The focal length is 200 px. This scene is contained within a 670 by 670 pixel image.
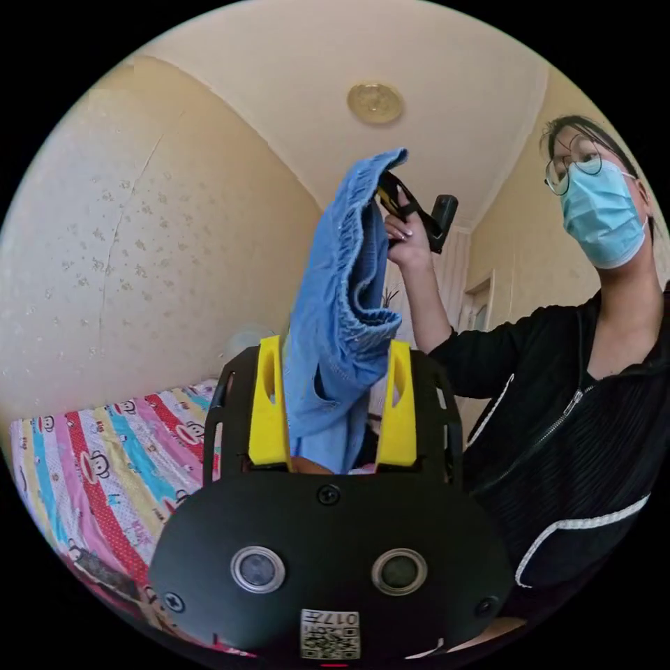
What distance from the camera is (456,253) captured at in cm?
266.9

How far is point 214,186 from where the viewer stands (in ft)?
4.17

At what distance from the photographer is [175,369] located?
4.789 feet

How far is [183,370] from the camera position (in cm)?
154.4

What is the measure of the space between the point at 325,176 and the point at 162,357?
9.909ft

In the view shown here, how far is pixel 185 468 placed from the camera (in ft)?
2.57

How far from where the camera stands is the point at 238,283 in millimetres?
1974

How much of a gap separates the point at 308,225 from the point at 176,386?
9.468 feet

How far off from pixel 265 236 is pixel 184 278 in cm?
115.3

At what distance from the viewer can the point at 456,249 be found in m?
2.68

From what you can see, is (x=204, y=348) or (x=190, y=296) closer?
(x=190, y=296)

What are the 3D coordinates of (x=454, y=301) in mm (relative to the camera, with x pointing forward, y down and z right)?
(2738, -617, 1851)

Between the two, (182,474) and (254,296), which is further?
(254,296)

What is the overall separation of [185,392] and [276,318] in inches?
62.99

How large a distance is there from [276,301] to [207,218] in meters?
1.47

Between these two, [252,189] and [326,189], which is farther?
[326,189]

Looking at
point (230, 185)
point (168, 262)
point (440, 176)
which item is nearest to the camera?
point (168, 262)

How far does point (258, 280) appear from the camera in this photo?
2.26m

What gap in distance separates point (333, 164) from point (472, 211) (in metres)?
2.15

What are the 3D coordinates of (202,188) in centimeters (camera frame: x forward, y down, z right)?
(117.4, -135.1, -119.7)

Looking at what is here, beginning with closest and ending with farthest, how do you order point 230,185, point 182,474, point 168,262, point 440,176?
1. point 182,474
2. point 168,262
3. point 230,185
4. point 440,176

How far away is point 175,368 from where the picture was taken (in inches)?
57.57

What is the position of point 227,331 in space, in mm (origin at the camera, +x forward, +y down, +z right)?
(2005, -104, -1217)
